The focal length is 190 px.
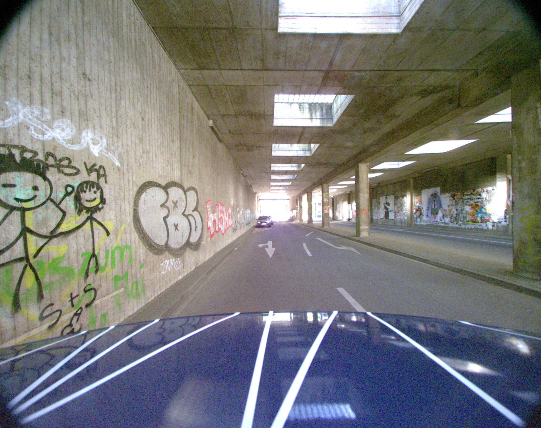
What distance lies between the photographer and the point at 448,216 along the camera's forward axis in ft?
46.6

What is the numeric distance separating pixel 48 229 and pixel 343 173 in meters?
13.3

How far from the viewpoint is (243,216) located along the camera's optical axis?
15.4 metres

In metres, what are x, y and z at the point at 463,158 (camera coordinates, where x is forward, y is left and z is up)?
(12.30, -12.45, 3.72)

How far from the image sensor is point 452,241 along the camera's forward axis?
9.95m

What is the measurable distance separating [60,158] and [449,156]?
16384mm

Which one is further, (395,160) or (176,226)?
(395,160)

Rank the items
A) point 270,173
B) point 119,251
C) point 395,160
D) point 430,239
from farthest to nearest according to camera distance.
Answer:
point 270,173 > point 395,160 > point 430,239 > point 119,251

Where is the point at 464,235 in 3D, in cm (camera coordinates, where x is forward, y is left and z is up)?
(1187, -1208, -122)

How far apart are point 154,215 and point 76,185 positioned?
1.48 m

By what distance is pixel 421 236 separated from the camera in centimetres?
1206

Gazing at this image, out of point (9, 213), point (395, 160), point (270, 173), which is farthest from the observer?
point (270, 173)

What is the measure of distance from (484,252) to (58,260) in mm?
11493

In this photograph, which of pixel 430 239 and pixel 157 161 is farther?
pixel 430 239

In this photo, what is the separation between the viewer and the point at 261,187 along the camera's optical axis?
23.6 metres

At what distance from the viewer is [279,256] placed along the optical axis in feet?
24.9

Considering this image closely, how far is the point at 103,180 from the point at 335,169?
45.2 ft

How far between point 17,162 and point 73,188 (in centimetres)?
49

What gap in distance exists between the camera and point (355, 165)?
10796mm

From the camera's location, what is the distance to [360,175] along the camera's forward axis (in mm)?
10442

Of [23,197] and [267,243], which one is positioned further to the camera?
[267,243]

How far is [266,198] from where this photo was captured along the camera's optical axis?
45.4m

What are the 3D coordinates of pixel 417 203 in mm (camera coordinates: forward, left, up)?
(17166, -13214, 1181)
